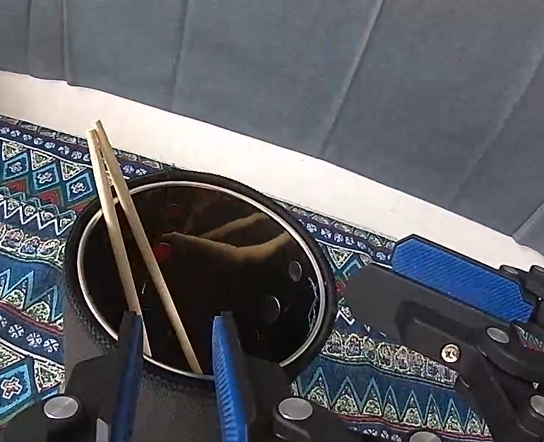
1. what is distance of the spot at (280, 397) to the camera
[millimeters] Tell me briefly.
Along the camera's viewing axis, the spot at (280, 397) is 88 mm out.
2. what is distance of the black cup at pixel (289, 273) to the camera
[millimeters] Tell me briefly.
The estimated depth of the black cup at pixel (289, 273) from the camera is 202 mm.
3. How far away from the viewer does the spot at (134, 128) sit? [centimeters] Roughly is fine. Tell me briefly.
The spot at (134, 128) lies at roughly 54 cm from the camera.
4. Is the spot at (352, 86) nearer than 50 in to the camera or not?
yes
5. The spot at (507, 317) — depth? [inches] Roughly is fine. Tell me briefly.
The range from the camera to the spot at (507, 317) is 6 in.
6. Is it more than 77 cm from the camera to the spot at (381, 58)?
no
